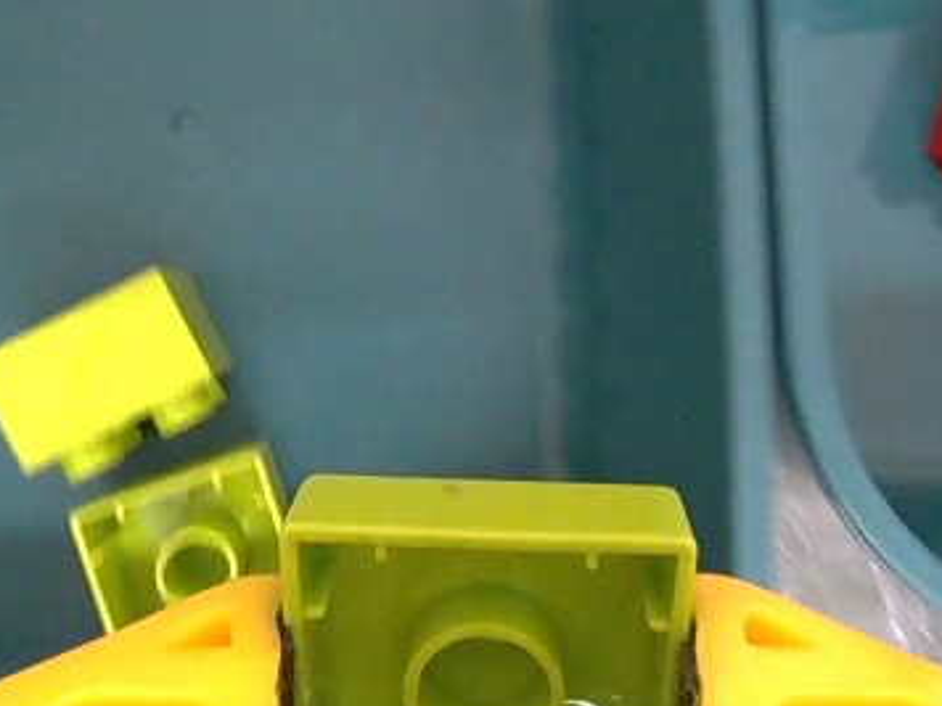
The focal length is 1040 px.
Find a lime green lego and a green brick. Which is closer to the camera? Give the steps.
Lime green lego: pixel (493, 627), depth ≈ 7.7 cm
Green brick: pixel (162, 540), depth ≈ 16.7 cm
Depths: 7.7 < 16.7
Closer to the camera: lime green lego
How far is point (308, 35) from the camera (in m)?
0.195
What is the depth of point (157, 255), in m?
0.190
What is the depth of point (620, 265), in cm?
18.7
